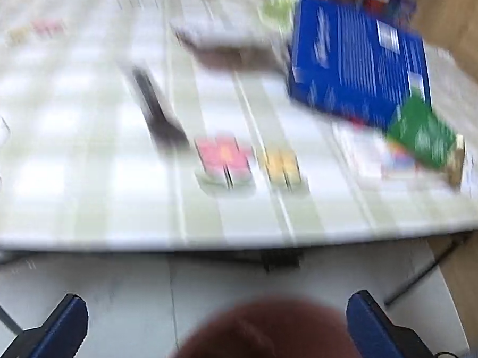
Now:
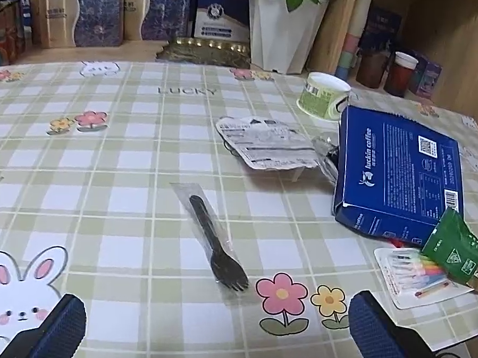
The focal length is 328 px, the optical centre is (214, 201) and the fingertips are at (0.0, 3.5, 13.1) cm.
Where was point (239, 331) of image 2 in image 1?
[173, 183]
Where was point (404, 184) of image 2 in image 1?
[363, 68]
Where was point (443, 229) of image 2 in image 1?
[408, 111]
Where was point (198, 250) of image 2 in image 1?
[138, 117]
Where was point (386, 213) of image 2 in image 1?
[342, 87]
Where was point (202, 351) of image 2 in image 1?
[130, 202]
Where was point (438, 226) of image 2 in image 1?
[402, 107]
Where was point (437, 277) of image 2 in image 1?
[405, 161]
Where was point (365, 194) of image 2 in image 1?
[318, 68]
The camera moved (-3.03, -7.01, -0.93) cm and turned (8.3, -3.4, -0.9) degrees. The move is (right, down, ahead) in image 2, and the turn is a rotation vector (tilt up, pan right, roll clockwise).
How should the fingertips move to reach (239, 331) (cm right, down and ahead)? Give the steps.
Same point in image 1: (173, 183)
Lens distortion: too large to triangulate
Estimated depth ~ 21.5 cm
Right of the camera ~ 1.7 cm
Down from the camera ~ 9.1 cm
Offset = (right, down, depth) - fingertips = (1.7, 9.1, 21.5) - (0.0, 3.5, 13.1) = (1.7, 5.6, 8.4) cm
Between the fingers? no
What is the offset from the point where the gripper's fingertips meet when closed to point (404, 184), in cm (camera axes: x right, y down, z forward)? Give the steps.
Same point in image 1: (363, 68)
Lens distortion: too large to triangulate
Estimated depth ~ 28.6 cm
Right of the camera ~ 18.9 cm
Down from the camera ~ -1.6 cm
Offset = (right, down, depth) - fingertips = (18.9, -1.6, 28.6) - (0.0, 3.5, 13.1) = (18.9, -5.1, 15.5) cm
Between the fingers? no
